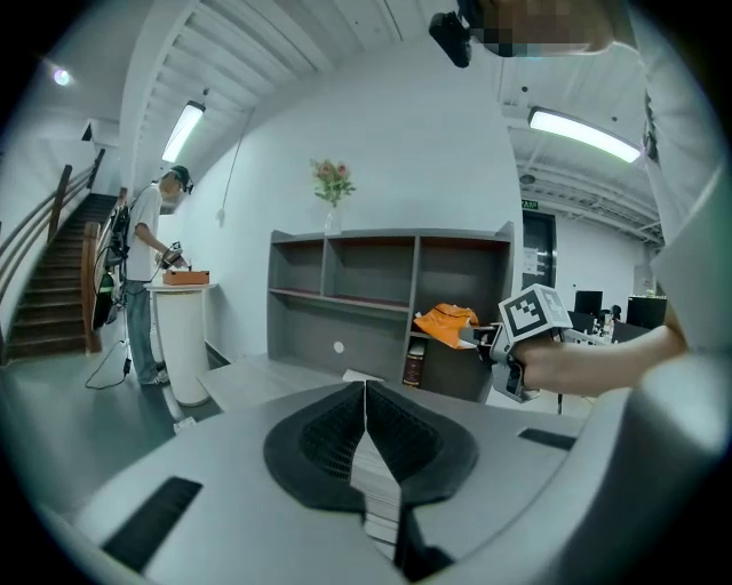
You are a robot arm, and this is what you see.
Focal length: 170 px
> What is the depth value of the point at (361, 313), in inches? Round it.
Its depth is about 27 in.
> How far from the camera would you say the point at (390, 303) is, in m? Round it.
Looks like 0.56 m.
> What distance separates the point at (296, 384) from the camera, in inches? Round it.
The depth is 24 in.
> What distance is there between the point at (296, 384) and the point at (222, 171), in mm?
About 2151 mm.
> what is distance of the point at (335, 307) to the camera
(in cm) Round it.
Roughly 74 cm from the viewpoint.
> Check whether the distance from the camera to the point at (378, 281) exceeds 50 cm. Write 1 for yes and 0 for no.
1
